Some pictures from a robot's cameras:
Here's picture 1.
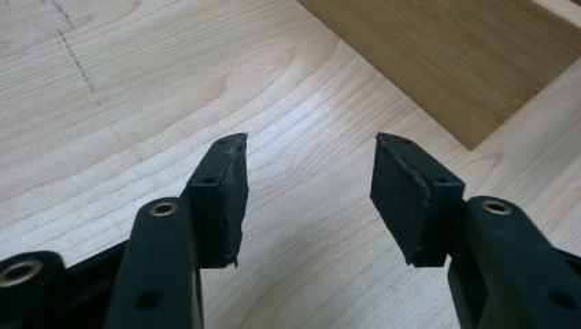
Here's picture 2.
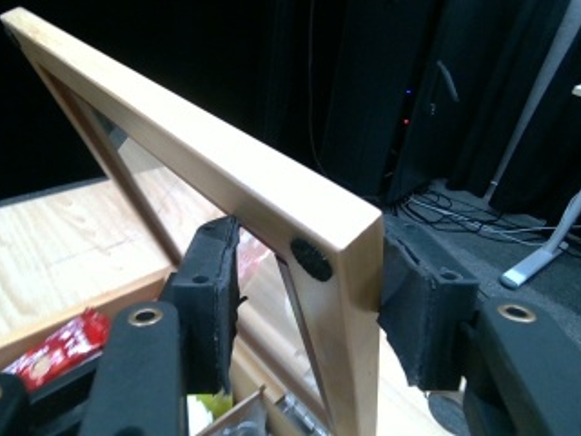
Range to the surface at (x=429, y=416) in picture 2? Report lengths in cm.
35.4
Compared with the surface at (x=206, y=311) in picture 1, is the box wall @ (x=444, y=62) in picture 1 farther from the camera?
Yes.
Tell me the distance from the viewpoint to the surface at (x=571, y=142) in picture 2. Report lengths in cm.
167.5
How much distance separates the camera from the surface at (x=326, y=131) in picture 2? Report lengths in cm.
166.2
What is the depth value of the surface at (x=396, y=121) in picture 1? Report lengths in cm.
17.3
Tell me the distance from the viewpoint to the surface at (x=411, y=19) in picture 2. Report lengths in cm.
133.0
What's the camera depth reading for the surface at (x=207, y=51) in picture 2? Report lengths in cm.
138.2
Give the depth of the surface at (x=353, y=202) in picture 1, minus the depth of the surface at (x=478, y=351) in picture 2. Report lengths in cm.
7.9
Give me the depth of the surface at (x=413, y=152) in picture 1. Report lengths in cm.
9.1
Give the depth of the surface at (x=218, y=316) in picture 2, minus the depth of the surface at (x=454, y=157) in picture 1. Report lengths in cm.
-9.2
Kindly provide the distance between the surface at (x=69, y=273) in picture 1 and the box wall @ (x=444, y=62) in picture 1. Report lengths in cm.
17.2
